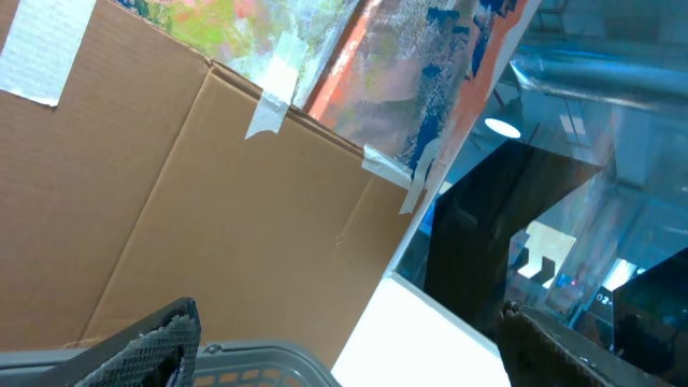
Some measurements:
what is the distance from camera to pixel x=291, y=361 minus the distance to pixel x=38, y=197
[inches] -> ~6.1 inches
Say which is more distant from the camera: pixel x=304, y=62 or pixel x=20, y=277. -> pixel x=304, y=62
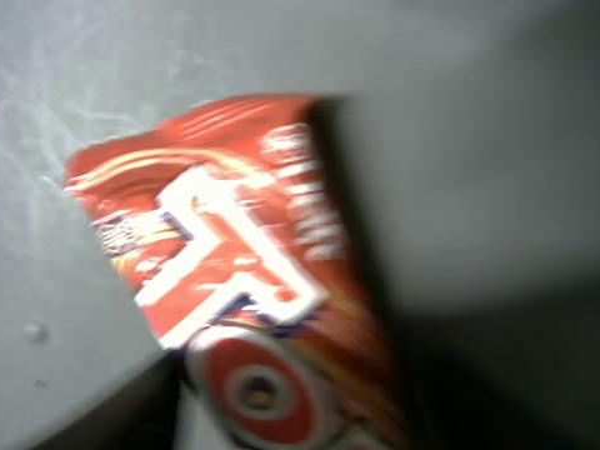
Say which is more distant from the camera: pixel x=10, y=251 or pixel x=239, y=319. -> pixel x=10, y=251
